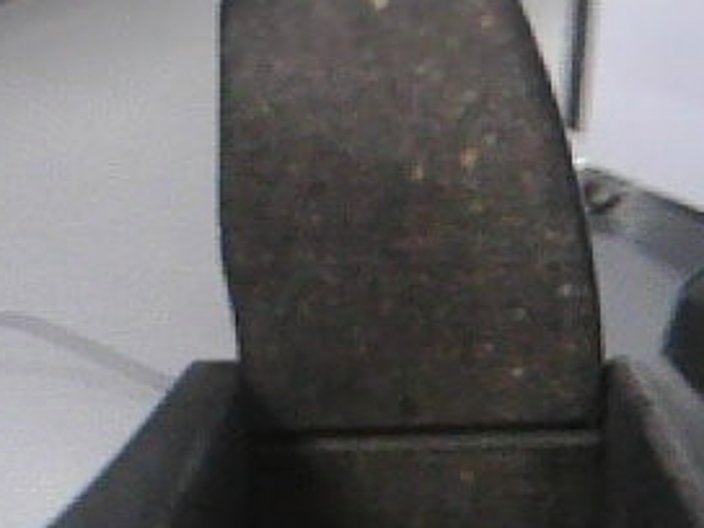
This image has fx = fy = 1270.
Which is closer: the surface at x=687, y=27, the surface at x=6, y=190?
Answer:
the surface at x=687, y=27
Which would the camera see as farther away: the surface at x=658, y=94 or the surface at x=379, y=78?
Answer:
the surface at x=658, y=94
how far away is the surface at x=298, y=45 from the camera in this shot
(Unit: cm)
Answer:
about 16 centimetres
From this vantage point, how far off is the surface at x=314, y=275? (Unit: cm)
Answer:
about 13 centimetres
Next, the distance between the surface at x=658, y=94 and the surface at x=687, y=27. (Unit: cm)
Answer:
about 12 centimetres
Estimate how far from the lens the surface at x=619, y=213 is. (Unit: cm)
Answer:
about 194 centimetres
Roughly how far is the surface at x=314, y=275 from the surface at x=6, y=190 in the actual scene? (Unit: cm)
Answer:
about 197 centimetres
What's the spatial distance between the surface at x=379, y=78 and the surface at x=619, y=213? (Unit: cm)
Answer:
about 183 centimetres
